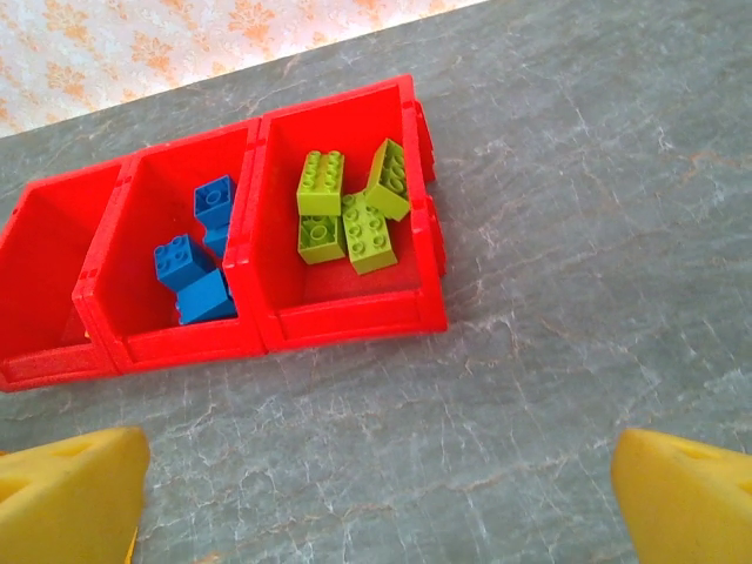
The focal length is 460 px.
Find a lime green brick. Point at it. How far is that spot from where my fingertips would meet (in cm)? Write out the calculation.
Where the fingertips would meet: pixel (382, 450), depth ~ 9.3 cm
Lime green brick: pixel (367, 232), depth ~ 33.9 cm
Forward = object depth - fingertip depth = 33.9 - 9.3 = 24.6 cm
Right of the fingertips ~ -1.0 cm
Down from the fingertips ~ -6.9 cm
Total distance = sqrt(forward**2 + right**2 + down**2) = sqrt(24.6**2 + (-1.0)**2 + (-6.9)**2) = 25.6 cm
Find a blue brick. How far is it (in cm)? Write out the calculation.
Location: (181, 261)
Edges: (156, 276), (201, 248)
Apparent size = sqrt((201 - 156)**2 + (276 - 248)**2) = 53 px
Actual size ~ 4.0 cm
Distance from the camera = focal length * actual size / apparent size = 460 * 4.0 / 53 = 34.7 cm
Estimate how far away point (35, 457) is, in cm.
7.6
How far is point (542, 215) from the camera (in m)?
0.33
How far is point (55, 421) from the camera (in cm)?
37.0
